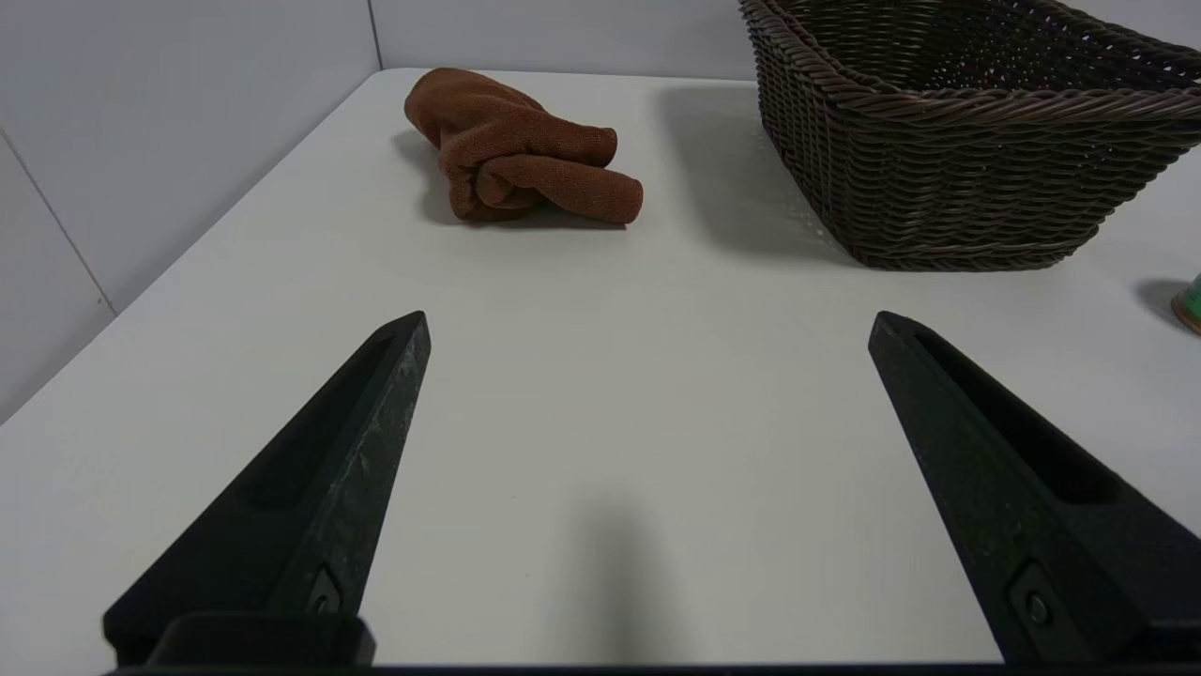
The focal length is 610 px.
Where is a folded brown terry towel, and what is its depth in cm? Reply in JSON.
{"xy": [521, 149], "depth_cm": 33.0}
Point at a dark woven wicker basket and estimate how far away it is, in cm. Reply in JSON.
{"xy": [956, 177], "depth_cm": 28.1}
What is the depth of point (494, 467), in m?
0.23
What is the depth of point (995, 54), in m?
0.43
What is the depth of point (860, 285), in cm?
32.3
